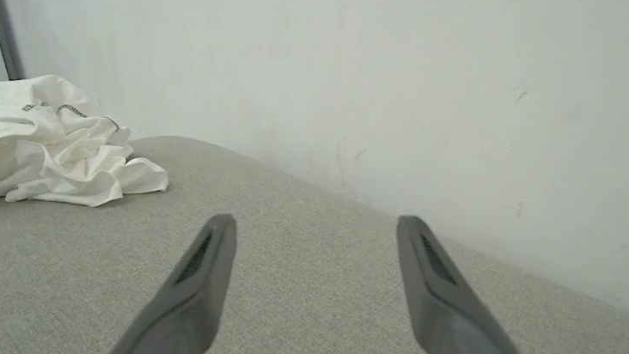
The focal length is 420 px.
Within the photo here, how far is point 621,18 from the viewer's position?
35.9 centimetres

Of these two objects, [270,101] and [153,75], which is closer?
[270,101]

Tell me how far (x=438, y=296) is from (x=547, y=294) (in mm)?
317

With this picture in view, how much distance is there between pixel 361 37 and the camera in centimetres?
54.4

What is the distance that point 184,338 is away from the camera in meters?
0.08

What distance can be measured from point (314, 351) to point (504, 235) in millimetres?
333

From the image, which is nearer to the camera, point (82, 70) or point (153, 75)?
point (153, 75)

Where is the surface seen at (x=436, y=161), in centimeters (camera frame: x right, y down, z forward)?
(15.2, -2.0, 53.1)

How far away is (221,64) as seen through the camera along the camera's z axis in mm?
756

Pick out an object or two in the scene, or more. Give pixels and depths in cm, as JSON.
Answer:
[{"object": "garment", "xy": [24, 144], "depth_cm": 39.7}]

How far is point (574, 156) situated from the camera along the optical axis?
42.2 centimetres

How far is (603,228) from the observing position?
1.395 ft

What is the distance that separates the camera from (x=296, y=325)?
0.28 metres

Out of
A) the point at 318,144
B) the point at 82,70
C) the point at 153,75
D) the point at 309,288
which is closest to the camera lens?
the point at 309,288

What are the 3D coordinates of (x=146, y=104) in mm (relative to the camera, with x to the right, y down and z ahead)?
(-392, -168, 986)

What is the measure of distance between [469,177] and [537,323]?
0.761 feet

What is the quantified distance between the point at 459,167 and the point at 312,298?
0.952 ft

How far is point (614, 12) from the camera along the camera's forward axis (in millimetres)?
361
